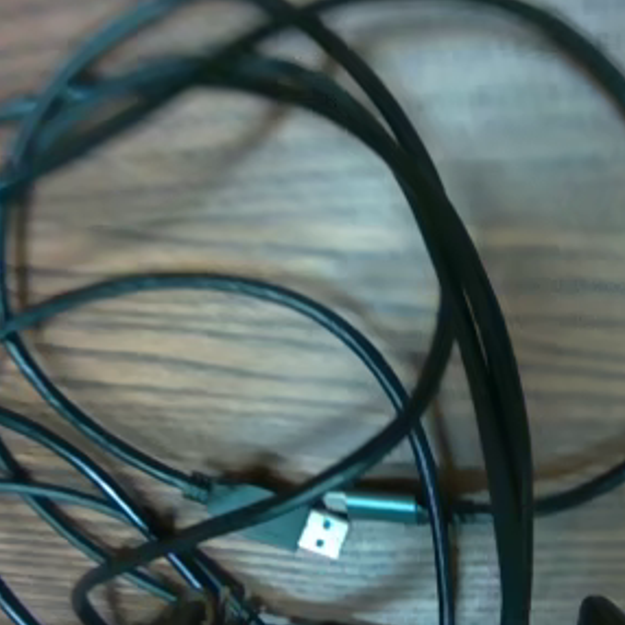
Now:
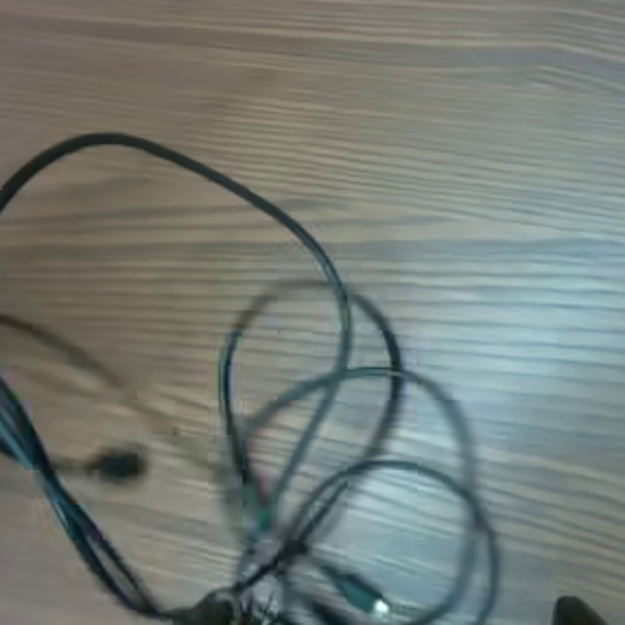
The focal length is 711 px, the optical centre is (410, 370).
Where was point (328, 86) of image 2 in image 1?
out of view
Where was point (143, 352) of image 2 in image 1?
out of view
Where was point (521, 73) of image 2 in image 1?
out of view
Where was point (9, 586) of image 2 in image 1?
out of view
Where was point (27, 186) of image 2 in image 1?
out of view
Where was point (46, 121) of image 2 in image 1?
out of view
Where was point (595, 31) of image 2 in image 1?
out of view
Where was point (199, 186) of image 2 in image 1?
out of view
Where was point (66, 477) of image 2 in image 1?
out of view
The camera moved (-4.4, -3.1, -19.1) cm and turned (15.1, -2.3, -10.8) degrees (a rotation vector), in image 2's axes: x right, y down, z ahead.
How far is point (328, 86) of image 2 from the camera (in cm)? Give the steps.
In image 1: out of view, so can't triangulate
Estimated depth ≈ 40.7 cm
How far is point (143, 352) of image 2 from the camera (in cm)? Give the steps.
In image 1: out of view, so can't triangulate
Estimated depth ≈ 41.8 cm
